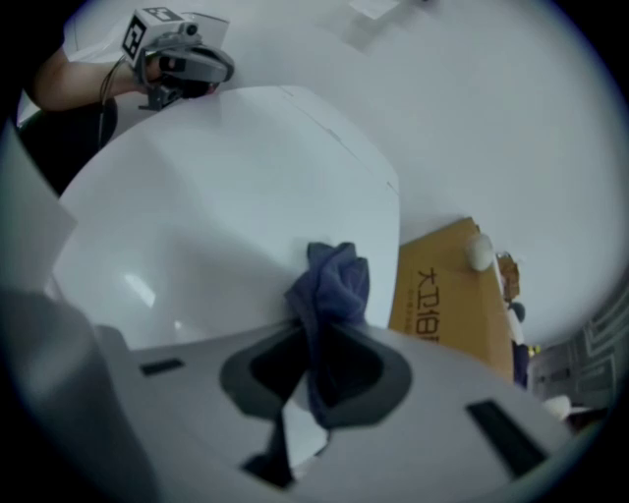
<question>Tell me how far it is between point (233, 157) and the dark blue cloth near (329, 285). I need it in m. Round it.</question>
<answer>I'd say 0.15 m.</answer>
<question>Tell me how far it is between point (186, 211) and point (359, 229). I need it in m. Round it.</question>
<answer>I'd say 0.19 m.</answer>
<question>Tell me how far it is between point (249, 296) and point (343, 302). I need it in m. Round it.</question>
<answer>I'd say 0.07 m.</answer>
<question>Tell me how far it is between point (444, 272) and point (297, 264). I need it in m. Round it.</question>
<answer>I'd say 0.55 m.</answer>
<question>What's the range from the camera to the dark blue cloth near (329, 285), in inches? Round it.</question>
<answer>4 in from the camera.</answer>
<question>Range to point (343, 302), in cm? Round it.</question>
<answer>Its depth is about 11 cm.</answer>
